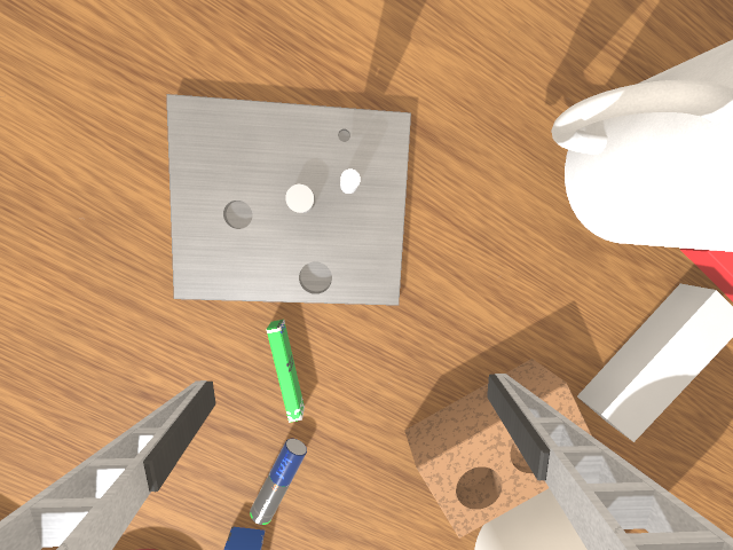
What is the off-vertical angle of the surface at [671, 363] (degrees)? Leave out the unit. 90
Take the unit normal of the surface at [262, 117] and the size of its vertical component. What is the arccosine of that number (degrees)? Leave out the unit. 0
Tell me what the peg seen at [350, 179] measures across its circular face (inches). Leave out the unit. 0.4
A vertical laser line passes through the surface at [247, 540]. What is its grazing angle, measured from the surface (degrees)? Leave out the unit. 0
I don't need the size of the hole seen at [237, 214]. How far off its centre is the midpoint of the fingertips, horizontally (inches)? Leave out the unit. 3.1
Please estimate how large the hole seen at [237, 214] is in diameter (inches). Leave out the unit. 0.6
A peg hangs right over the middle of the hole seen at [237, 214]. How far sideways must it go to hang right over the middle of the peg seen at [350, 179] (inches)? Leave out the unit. 2.4
